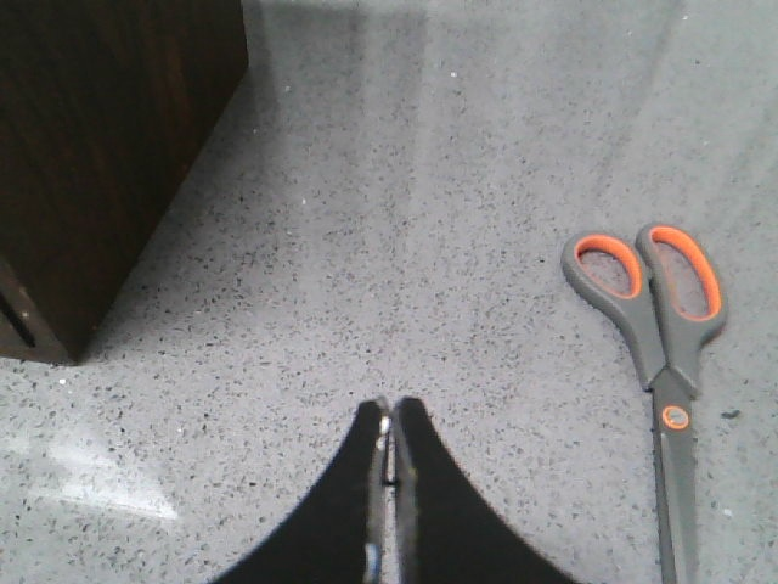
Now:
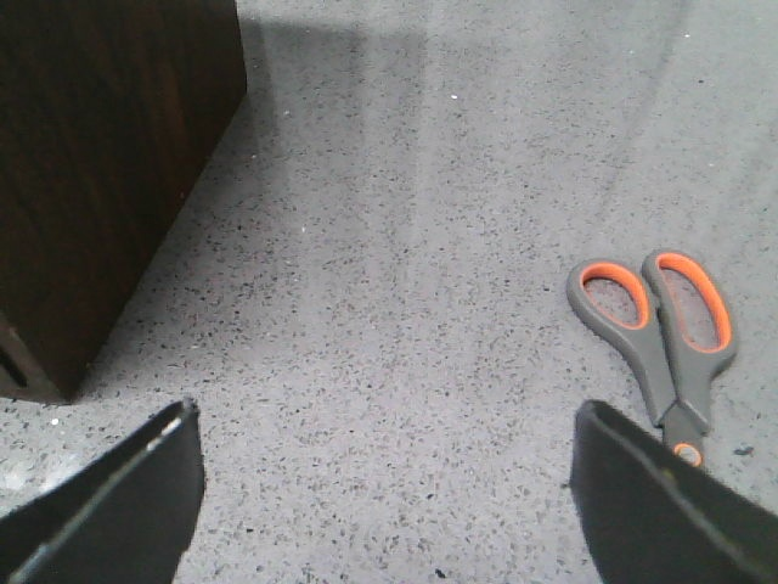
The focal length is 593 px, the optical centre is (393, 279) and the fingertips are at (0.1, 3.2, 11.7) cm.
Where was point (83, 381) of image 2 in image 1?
[90, 343]
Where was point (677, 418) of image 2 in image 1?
[667, 383]
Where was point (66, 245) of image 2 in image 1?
[74, 209]
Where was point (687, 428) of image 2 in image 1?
[676, 392]
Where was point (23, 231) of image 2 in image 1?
[33, 193]
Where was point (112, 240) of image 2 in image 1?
[117, 207]
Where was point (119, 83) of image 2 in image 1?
[125, 53]
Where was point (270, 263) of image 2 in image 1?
[272, 233]
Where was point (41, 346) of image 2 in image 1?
[50, 306]
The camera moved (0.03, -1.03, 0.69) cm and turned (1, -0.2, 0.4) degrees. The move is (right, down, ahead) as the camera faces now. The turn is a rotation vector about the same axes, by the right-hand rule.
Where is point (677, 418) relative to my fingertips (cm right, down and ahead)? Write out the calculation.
In image 1: (667, 383)
Lens distortion: small
Corrected for the turn = (667, 383) rotated by (-1, 0.2, -0.4) degrees = (671, 392)
Shift in y = 392 - 418 = -26 px
Pixels from centre = 392 - 279 = 113 px
Depth = (focal length * move down - pixels from centre * move ahead) / shift = (593 * (-1.03) - 113 * 0.69) / (-26) = (-610.79 - 77.97) / (-26) = -688.76 / (-26) = 26.5 cm
Right of the camera = (x - centre x) * depth / focal length = (677 - 393) * 26.5 / 593 = 12.7 cm
Down from the camera = (y - centre y) * depth / focal length = (418 - 279) * 26.5 / 593 = 6.2 cm
From the fingertips = (right, down, depth) - fingertips = (12.7, 6.2, 26.5) - (0.1, 3.2, 11.7) = (12.6, 3.0, 14.8) cm
Is that point where the fingertips would close? no
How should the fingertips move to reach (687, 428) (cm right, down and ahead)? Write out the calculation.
In image 1: (676, 392)
Lens distortion: small
Corrected for the turn = (676, 392) rotated by (-1, 0.2, -0.4) degrees = (680, 401)
Shift in y = 401 - 428 = -27 px
Pixels from centre = 401 - 279 = 122 px
Depth = (focal length * move down - pixels from centre * move ahead) / shift = (593 * (-1.03) - 122 * 0.69) / (-27) = (-610.79 - 84.18) / (-27) = -694.97 / (-27) = 25.7 cm
Right of the camera ~ 12.6 cm
Down from the camera ~ 6.4 cm
From the fingertips = (right, down, depth) - fingertips = (12.6, 6.4, 25.7) - (0.1, 3.2, 11.7) = (12.5, 3.2, 14.0) cm
Is that point where the fingertips would close? no
